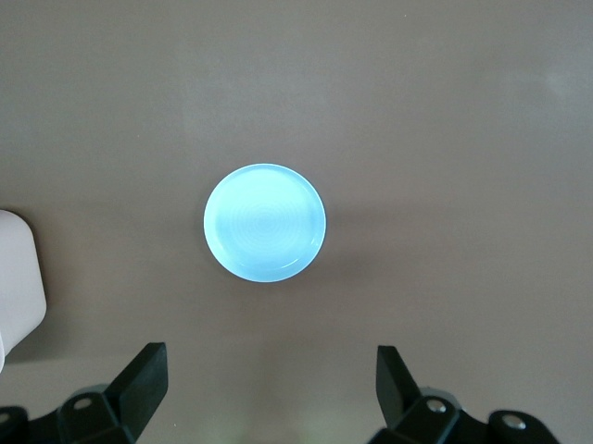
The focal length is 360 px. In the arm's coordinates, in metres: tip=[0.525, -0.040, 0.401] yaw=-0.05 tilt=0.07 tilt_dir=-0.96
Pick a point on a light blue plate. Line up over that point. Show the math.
Light blue plate: pixel (264, 215)
Where the gripper would land: (277, 217)
Error right in the picture ≈ -0.020 m
Error up in the picture ≈ 0.004 m
Picture right, in the arm's axes = (cos(yaw), sin(yaw)) = (cos(-0.05), sin(-0.05)) = (0.999, -0.050)
Picture up, in the arm's axes = (-sin(yaw), cos(yaw)) = (0.050, 0.999)
Move = error right × picture right + error up × picture up = -0.020 × (0.999, -0.050) + 0.004 × (0.050, 0.999) = (-0.020, 0.005) m
New position = tip + move = (0.525, -0.040) + (-0.020, 0.005) = (0.505, -0.035) m
Length of the move = √((-0.020)² + 0.005²) = 0.021 m
Lined up before moving (within 0.02 m)? 0.021 ≥ 0.02, so no
